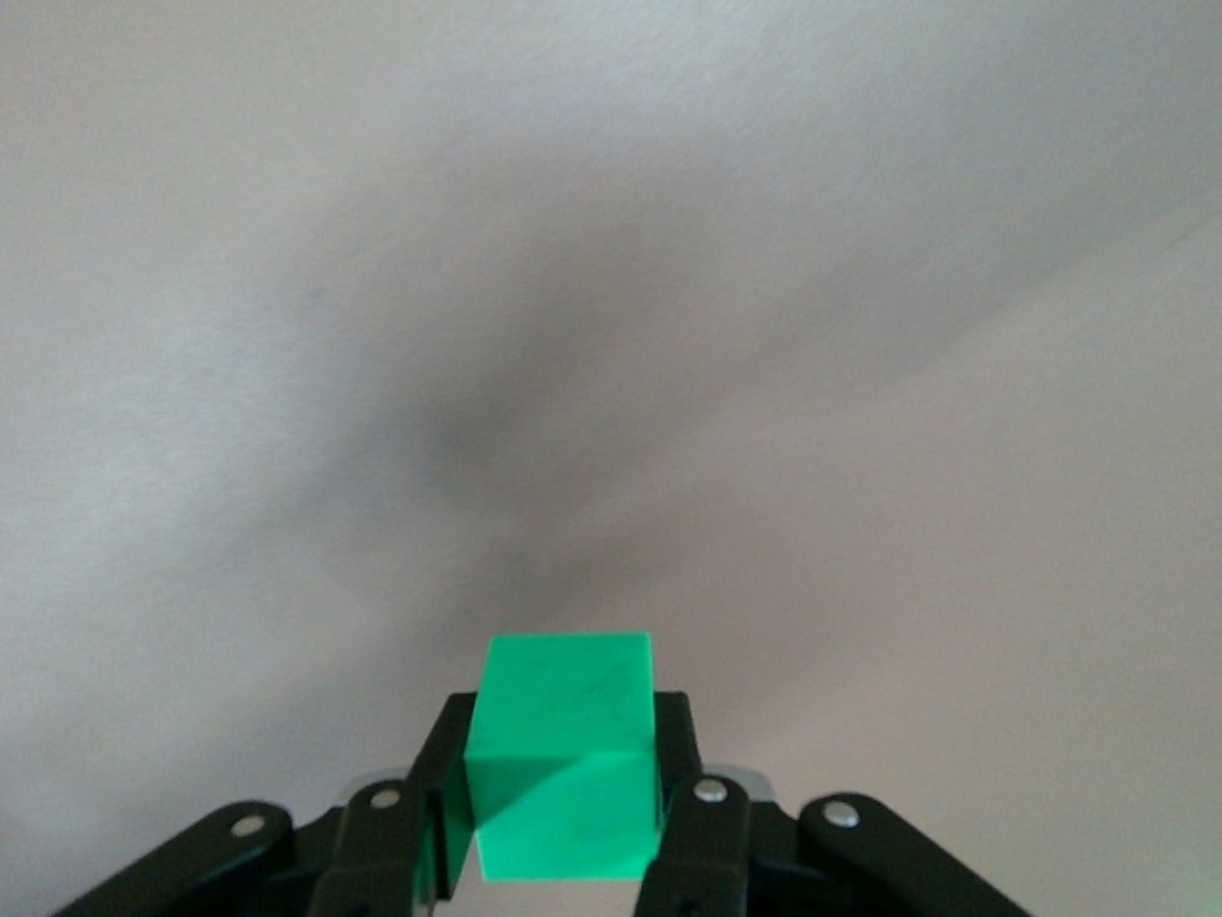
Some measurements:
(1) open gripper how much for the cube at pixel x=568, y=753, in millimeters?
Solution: I'd estimate 34 mm.
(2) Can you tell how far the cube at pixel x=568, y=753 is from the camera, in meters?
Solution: Maybe 0.131 m.
